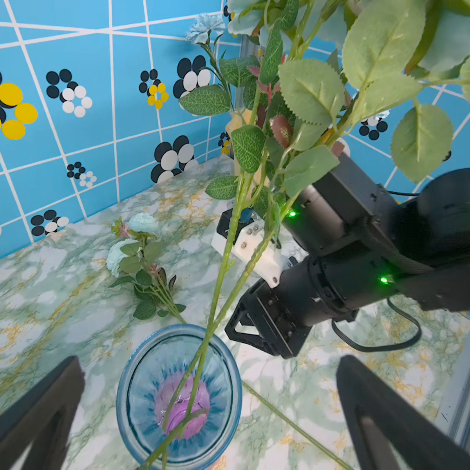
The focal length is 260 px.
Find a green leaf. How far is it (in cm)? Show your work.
Pixel: (423, 134)
Edge pixels: (401, 120), (442, 161)
Span in pixels = sqrt((442 - 401)**2 + (161 - 120)**2) = 58 px
Actual span ~ 3.3 cm
Distance from the camera = focal length * actual span / span in pixels = 260 * 3.3 / 58 = 14.8 cm
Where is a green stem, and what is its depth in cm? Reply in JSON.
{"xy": [311, 439], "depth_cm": 37.2}
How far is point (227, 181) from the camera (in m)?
0.207
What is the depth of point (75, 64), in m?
0.463
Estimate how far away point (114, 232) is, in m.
0.585
